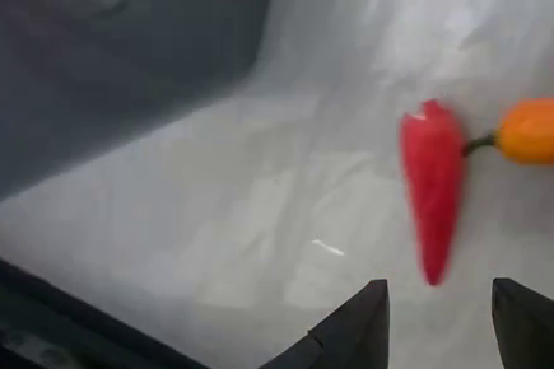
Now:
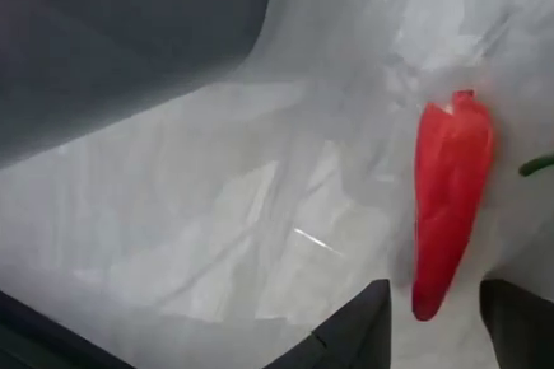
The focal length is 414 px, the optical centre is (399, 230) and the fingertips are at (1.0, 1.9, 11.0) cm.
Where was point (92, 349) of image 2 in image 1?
[132, 331]
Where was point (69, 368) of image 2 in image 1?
[118, 348]
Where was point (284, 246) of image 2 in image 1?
[303, 240]
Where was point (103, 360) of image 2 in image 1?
[142, 343]
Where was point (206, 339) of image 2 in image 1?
[236, 323]
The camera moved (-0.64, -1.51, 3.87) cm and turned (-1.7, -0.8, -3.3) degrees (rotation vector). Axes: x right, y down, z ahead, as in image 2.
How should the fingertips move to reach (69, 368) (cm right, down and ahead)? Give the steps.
In image 1: (118, 348)
Lens distortion: small
Corrected for the turn = (118, 348) rotated by (1.7, 0.8, 3.3) degrees = (123, 318)
Parallax in x = 123 − 69 = 54 px
Pixels from centre = 123 − 399 = -276 px
Depth = (focal length × move right − pixels from centre × move ahead) ÷ parallax = (414 × (-0.64) − (-276) × 3.87) ÷ 54 = (-264.96 − (-1068.12)) ÷ 54 = 803.16 ÷ 54 = 14.9 cm
Right of the camera ≈ -12.1 cm
Down from the camera ≈ 5.0 cm
From the fingertips = (right, down, depth) − fingertips = (-12.1, 5.0, 14.9) − (1.0, 1.9, 11.0) = (-13.1, 3.1, 3.9) cm
Would closing now pinch that exact spot? no
